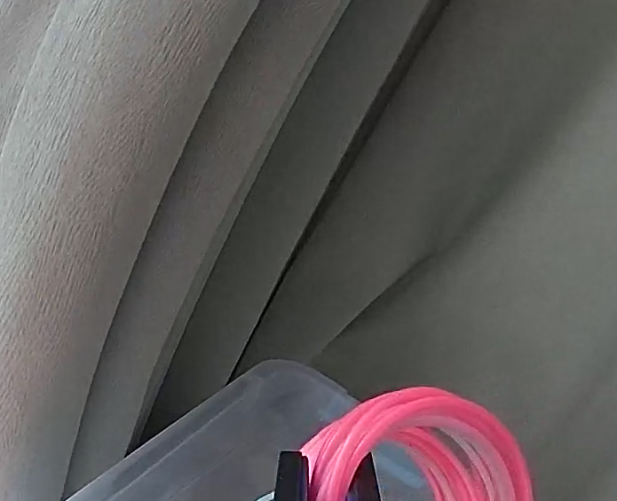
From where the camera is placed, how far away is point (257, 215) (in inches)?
16.23

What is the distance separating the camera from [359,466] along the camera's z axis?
10.7 centimetres

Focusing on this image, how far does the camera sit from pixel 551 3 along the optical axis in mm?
405

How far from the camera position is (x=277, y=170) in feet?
1.307

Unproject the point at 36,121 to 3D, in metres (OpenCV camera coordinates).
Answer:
(-0.097, -0.049, 0.176)

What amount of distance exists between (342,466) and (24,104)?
162 mm

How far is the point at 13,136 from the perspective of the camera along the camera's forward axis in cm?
17.6

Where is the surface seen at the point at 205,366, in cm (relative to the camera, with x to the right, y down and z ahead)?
(-9.2, 10.2, 47.2)

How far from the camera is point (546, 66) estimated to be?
16.58 inches

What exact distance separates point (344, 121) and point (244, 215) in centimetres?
10.4

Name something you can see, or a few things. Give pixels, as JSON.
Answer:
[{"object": "grey-green curtain", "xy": [498, 116]}]

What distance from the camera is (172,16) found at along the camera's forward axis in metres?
0.178

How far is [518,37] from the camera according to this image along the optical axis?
42.4cm

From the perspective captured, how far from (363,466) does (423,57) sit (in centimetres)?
42.3
